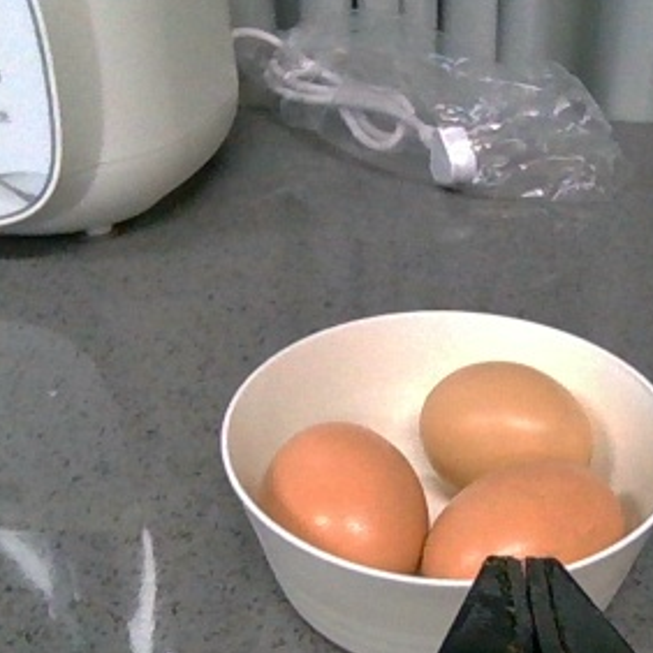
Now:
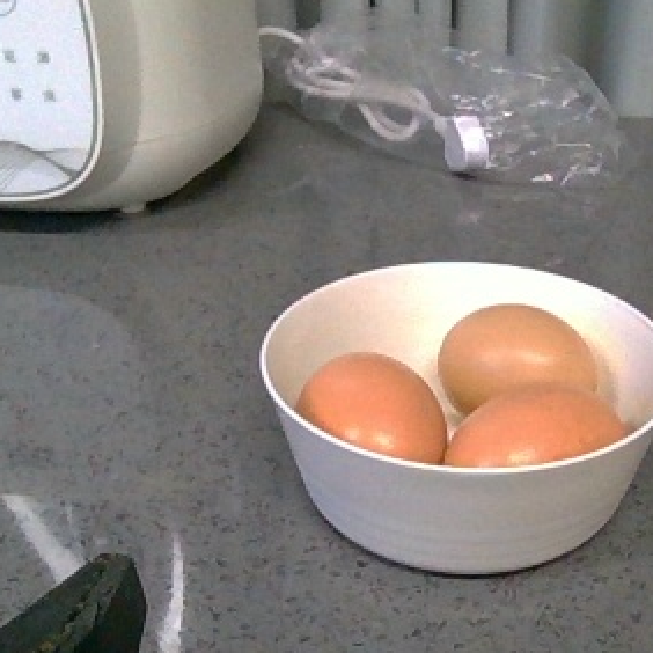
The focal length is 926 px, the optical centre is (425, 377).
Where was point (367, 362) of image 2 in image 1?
[338, 437]
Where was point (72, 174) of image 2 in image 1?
[31, 199]
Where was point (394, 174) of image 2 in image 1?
[378, 186]
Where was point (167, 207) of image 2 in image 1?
[135, 227]
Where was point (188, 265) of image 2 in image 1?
[156, 295]
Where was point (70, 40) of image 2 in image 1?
[23, 57]
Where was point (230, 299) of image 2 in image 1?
[199, 336]
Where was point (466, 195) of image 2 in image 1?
[453, 211]
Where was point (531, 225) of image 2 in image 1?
[521, 247]
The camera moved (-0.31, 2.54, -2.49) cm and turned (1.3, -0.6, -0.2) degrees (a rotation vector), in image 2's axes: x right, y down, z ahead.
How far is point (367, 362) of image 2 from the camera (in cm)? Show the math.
Match in image 1: (338, 437)
Lens distortion: small
Corrected for the turn = (338, 437) rotated by (-1.3, 0.6, 0.2) degrees = (347, 458)
Parallax in y = 458 − 362 = 96 px
Pixels from centre = 458 − 377 = 81 px
Depth = (focal length × move down − pixels from centre × move ahead) ÷ parallax = (926 × 2.54 − 81 × (-2.49)) ÷ 96 = (2352.04 − (-201.69)) ÷ 96 = 2553.73 ÷ 96 = 26.6 cm
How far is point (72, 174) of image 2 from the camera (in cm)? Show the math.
Match in image 1: (31, 199)
Lens distortion: small
Corrected for the turn = (31, 199) rotated by (-1.3, 0.6, 0.2) degrees = (45, 220)
Parallax in y = 220 − 174 = 46 px
Pixels from centre = 220 − 377 = -157 px
Depth = (focal length × move down − pixels from centre × move ahead) ÷ parallax = (926 × 2.54 − (-157) × (-2.49)) ÷ 46 = (2352.04 − 390.93) ÷ 46 = 1961.11 ÷ 46 = 42.6 cm
